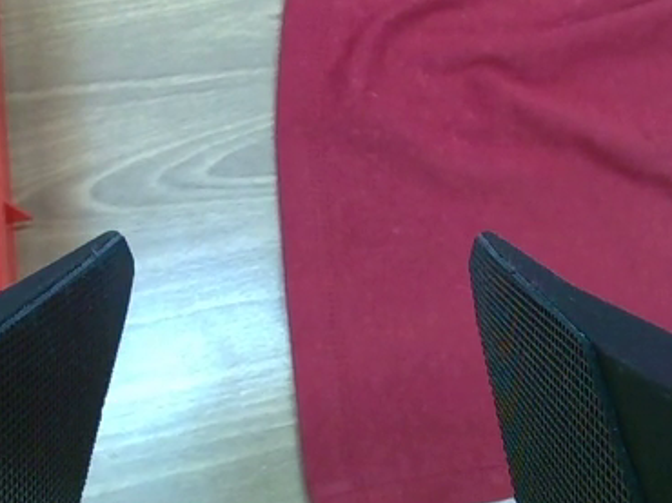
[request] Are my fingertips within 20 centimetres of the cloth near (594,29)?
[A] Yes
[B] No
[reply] [B]
